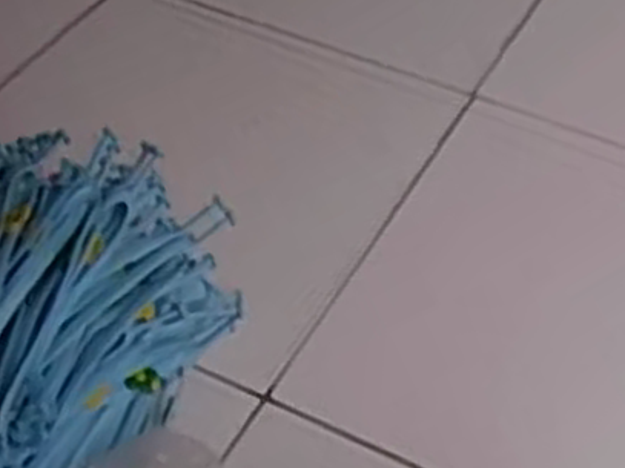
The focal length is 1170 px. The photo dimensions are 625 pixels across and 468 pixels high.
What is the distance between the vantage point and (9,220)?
0.742 m

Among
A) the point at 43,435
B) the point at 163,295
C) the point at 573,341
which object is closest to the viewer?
the point at 43,435

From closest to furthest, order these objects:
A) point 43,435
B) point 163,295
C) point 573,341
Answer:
point 43,435
point 163,295
point 573,341

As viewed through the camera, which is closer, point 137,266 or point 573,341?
point 137,266

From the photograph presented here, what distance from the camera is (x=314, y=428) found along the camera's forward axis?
2.720 feet

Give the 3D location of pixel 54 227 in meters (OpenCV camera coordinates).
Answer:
(-0.162, -0.004, 0.737)

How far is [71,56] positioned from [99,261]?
1.365 feet

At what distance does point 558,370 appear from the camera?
1001 mm

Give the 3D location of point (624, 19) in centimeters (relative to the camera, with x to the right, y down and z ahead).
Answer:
(32.5, -22.4, 120.1)

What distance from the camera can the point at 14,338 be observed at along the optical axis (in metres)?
0.706

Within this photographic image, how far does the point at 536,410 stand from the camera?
3.289 ft

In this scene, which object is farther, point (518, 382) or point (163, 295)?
point (518, 382)

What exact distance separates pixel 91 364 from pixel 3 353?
0.058m

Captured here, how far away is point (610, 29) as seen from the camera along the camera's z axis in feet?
3.918

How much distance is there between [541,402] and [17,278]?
0.486 m

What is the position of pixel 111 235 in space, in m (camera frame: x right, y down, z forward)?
(-0.129, 0.001, 0.753)

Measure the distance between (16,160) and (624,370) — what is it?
1.734ft

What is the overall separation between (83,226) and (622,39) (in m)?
0.681

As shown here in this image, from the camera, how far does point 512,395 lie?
1.007 m

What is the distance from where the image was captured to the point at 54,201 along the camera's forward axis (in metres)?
0.738

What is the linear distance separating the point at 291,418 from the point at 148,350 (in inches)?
4.78

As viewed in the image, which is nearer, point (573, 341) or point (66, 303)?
point (66, 303)

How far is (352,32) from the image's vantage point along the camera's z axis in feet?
4.479
